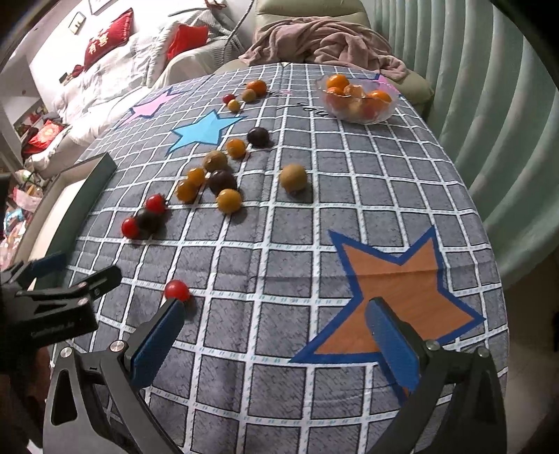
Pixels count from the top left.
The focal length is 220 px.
| Distance (the brown fruit at [293, 178], the lone red tomato at [177, 290]) | 130 mm |
| more distant: the lone red tomato at [177, 290] or the brown fruit at [293, 178] | The brown fruit |
| the spot at [422, 342] distance from viewpoint | 64 mm |
| lens-to-spot at [117, 334] distance | 135 mm |
| closer to viewer the spot at [278, 398] vs the spot at [172, 138] | The spot at [278, 398] |
| nearer of the spot at [332, 401] and the spot at [292, 96] | The spot at [332, 401] |
